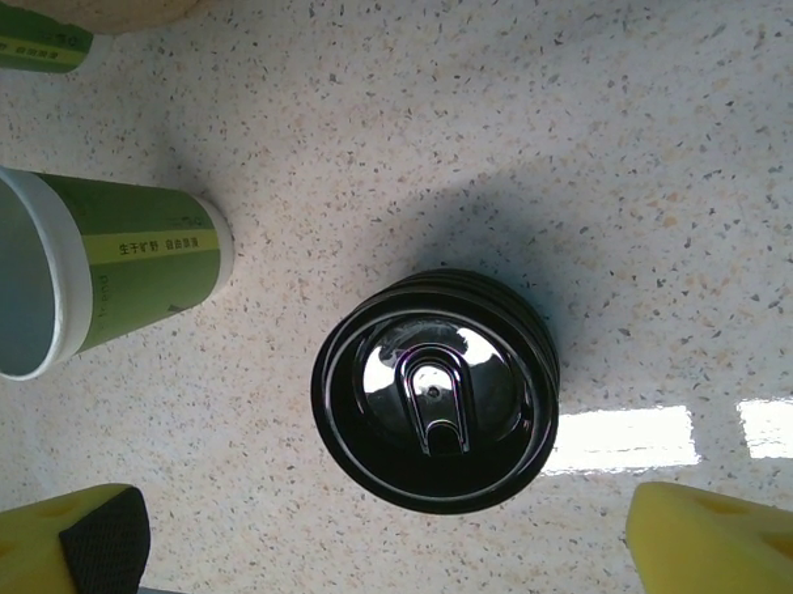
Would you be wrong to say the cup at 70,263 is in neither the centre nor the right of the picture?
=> no
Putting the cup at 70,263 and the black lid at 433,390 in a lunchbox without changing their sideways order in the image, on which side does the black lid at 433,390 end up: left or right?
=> right
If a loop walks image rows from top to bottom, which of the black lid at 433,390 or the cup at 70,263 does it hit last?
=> the black lid
